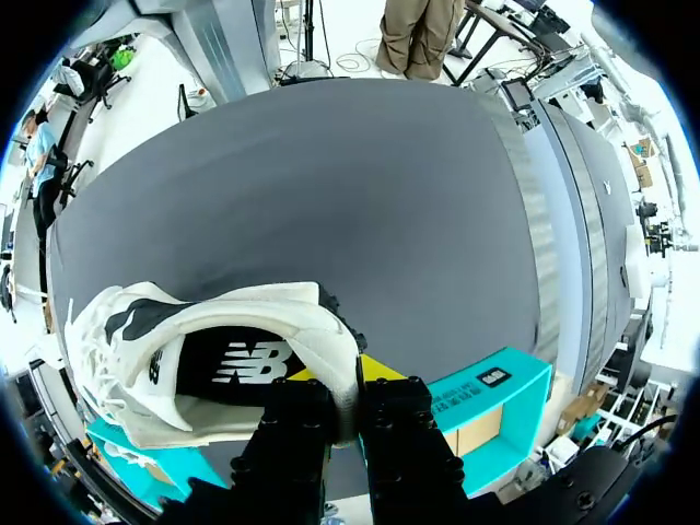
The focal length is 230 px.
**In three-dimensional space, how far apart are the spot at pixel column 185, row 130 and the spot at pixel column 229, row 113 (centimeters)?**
About 10.7 cm

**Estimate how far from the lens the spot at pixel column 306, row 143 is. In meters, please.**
About 0.366 m

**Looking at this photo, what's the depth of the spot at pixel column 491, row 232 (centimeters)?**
About 40.9 cm

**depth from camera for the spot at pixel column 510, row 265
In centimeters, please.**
About 41.4 cm

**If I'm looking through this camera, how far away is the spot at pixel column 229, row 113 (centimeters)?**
About 34.8 cm

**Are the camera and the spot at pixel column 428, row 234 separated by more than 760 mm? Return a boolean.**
False

